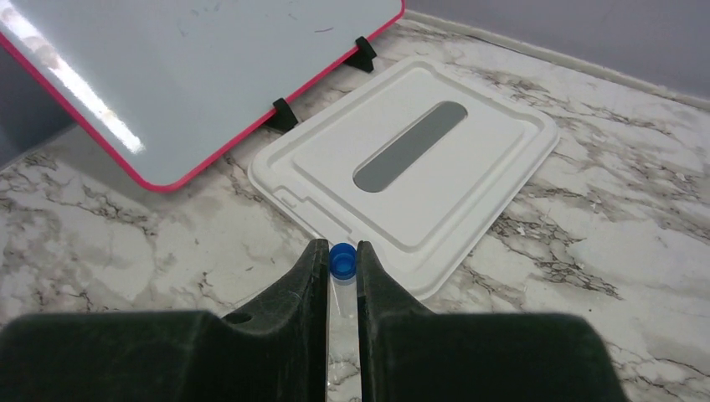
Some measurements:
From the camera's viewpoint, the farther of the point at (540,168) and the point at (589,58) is the point at (589,58).
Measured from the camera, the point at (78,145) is 0.376m away.
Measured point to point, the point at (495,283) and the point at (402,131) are 0.177m apart.
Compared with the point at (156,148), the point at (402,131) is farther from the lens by 0.069m.
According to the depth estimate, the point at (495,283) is 0.297m from the camera.
